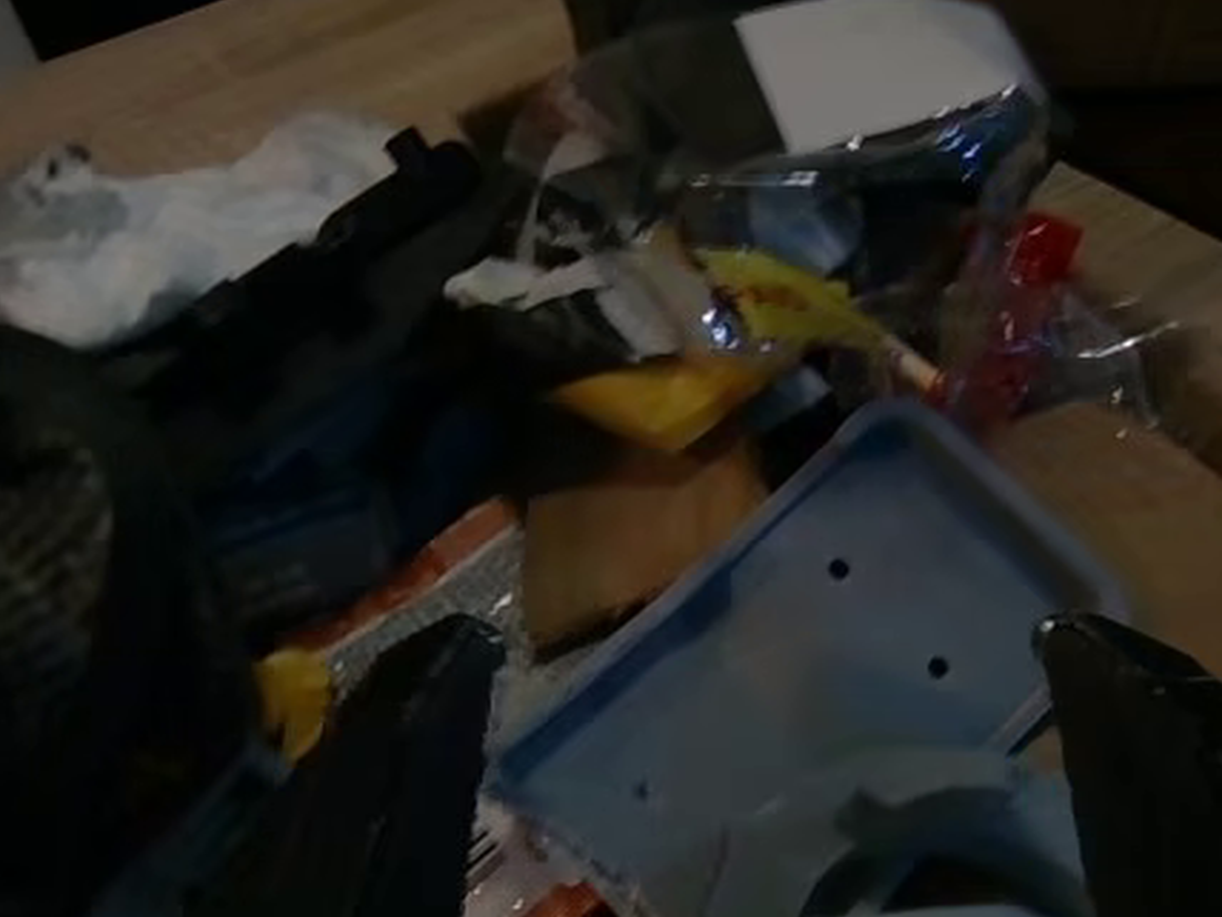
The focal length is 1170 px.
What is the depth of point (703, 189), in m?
0.19
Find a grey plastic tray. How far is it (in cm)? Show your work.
Position in the image: (872, 609)
Edges: (600, 886), (1025, 496)
Size in the image = √((1025 − 600)² + (886 − 496)²) = 577 px
Physical size ≈ 8.1 cm
Distance from the camera = focal length × physical size / size in the image = 1170 × 8.1 / 577 = 16.4 cm
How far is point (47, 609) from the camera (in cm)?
13.7
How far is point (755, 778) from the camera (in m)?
0.15
